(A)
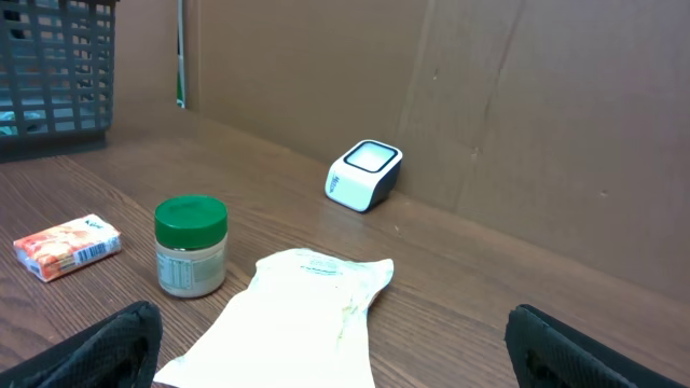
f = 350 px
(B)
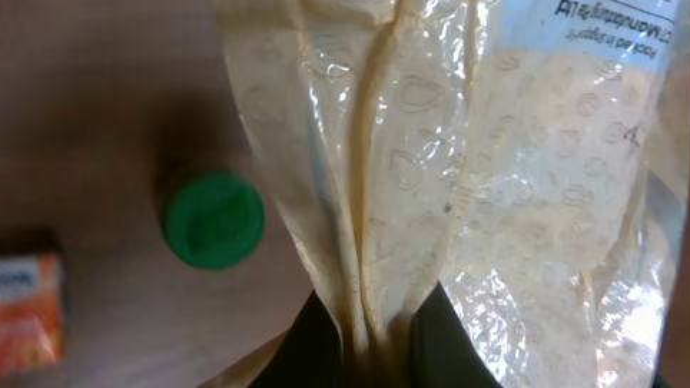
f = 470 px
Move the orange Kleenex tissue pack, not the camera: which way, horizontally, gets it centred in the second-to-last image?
right
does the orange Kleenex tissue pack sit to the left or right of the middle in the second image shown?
left
